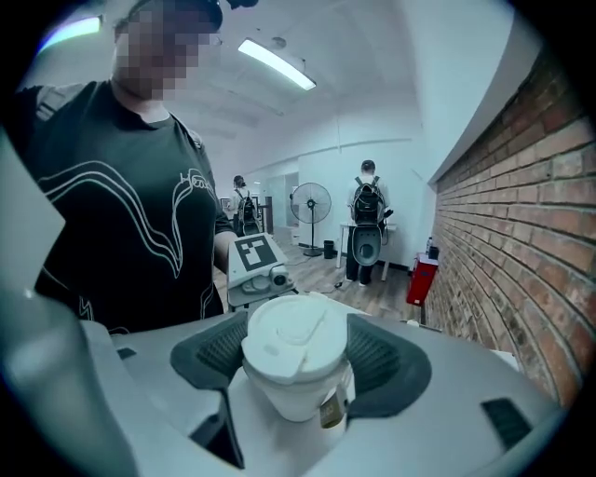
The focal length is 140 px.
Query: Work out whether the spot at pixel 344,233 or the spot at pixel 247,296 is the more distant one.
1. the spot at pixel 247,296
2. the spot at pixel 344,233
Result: 2.
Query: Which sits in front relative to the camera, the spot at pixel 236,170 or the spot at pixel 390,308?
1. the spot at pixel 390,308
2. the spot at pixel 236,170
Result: 1.
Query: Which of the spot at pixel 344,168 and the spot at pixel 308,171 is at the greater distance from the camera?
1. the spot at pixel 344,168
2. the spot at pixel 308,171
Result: 2.
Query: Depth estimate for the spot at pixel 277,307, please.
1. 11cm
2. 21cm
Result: 1.
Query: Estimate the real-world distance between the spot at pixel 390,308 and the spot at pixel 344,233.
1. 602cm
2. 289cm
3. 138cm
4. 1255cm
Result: 3.
